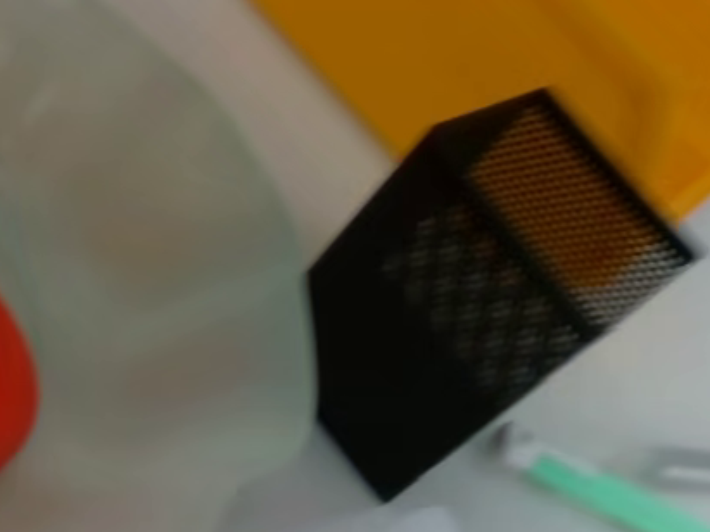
Pixel (531, 379) lies at roughly 293 mm from the camera.
Pixel (109, 273) lies at roughly 331 mm from the camera.
Pixel (543, 97) lies at roughly 340 mm from the camera.
Pixel (570, 23) lies at roughly 380 mm from the camera.
Pixel (437, 237) lies at roughly 296 mm from the camera.
Pixel (555, 531) lies at roughly 375 mm from the camera.
